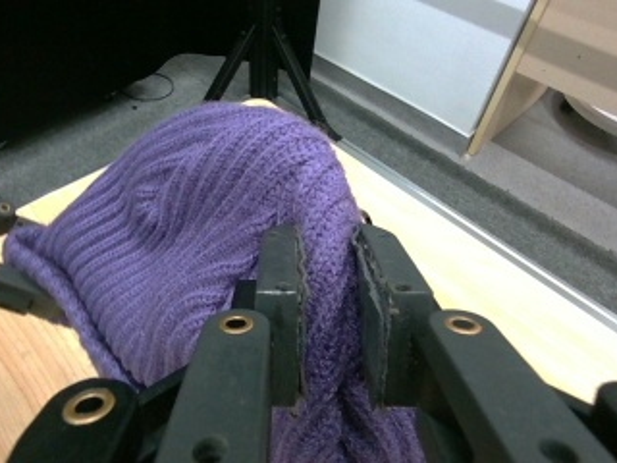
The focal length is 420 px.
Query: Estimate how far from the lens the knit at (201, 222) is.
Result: It's 142 mm away.
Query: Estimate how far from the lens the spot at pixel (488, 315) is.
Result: It's 397 mm away.
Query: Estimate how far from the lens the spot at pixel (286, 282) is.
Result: It's 79 mm away.
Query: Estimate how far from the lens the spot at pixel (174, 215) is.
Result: It's 151 mm away.
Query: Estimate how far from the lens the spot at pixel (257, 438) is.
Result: It's 47 mm away.
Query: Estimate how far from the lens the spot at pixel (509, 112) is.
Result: It's 1499 mm away.
